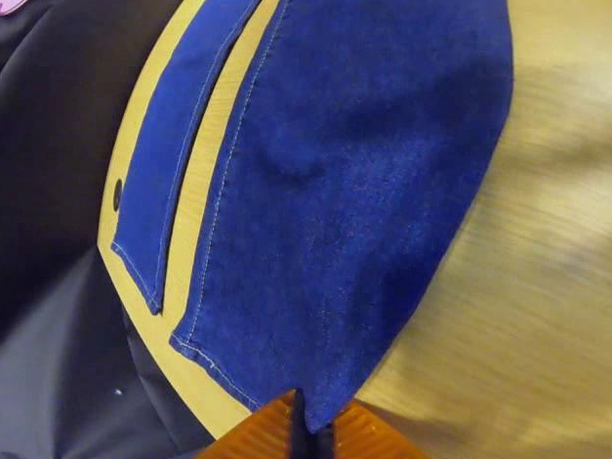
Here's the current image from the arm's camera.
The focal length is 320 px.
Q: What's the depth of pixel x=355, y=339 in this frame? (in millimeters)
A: Its depth is about 117mm.
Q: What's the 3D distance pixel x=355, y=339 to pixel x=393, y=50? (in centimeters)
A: About 14.2cm.
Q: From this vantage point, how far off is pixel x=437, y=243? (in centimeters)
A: It's 9.9cm away.
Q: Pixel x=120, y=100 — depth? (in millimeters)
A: Approximately 480mm.
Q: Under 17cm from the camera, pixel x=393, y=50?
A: yes
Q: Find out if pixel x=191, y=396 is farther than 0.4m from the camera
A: no
